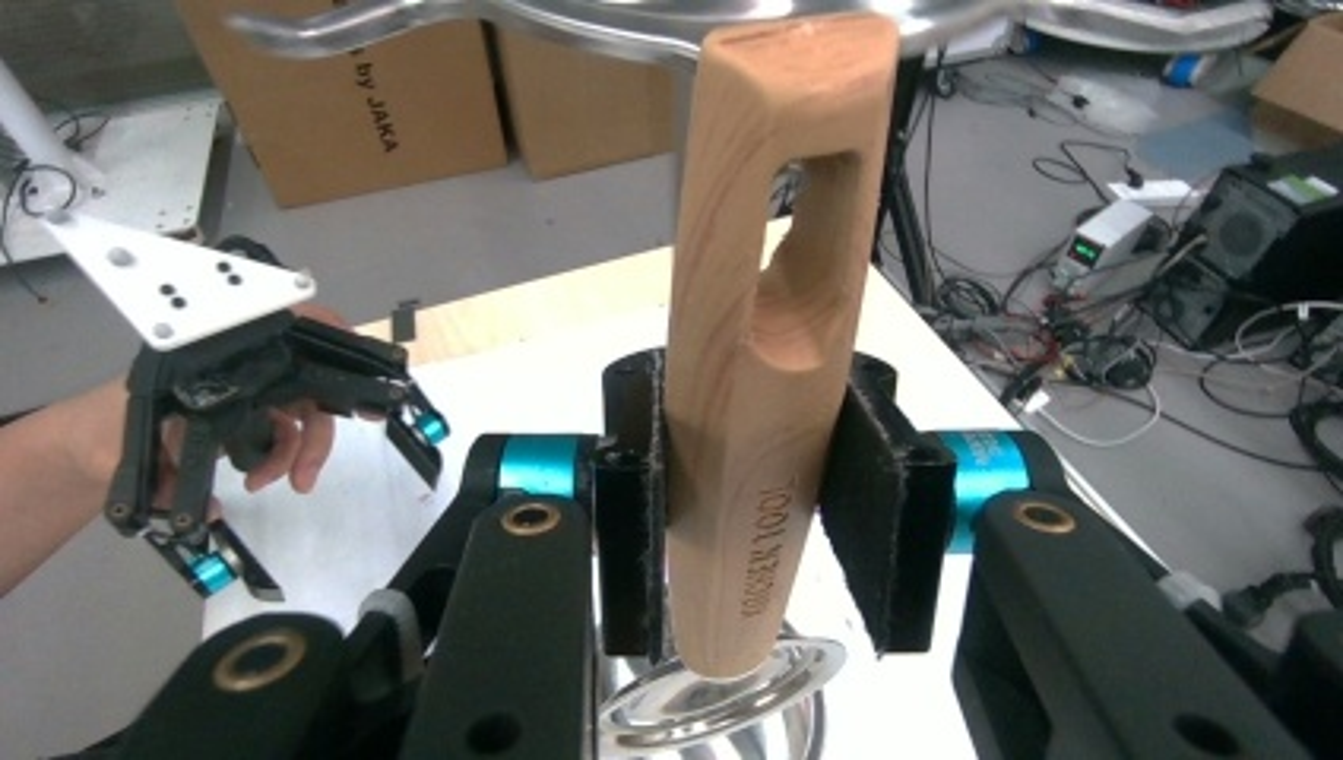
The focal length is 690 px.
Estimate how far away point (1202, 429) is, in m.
1.389
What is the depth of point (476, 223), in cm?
186.7
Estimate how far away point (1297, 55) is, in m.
2.022
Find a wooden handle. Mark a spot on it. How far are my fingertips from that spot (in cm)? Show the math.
Where the fingertips would meet: at (725, 419), depth: about 11.2 cm
Wooden handle: at (796, 80), depth: about 6.4 cm
Ahead = object depth - fingertip depth = 6.4 - 11.2 = -4.8 cm
Right of the fingertips: about 0.3 cm
Down from the fingertips: about -3.4 cm
Total distance = sqrt(ahead^2 + right^2 + down^2) = sqrt((-4.8)^2 + 0.3^2 + (-3.4)^2) = 5.9 cm
